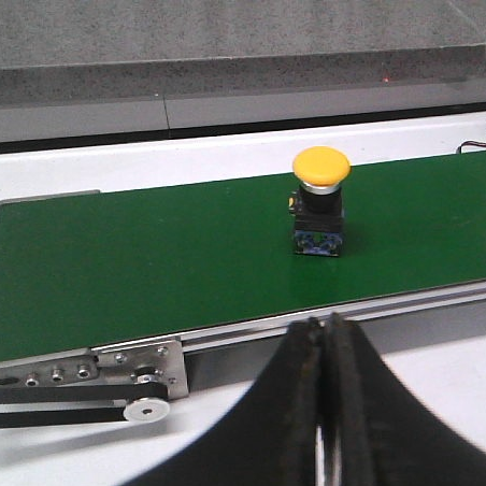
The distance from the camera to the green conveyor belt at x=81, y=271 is 36.4 cm.
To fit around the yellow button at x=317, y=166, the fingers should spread 3.6 cm.
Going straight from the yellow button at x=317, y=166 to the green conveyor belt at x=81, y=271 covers 17.9 cm.
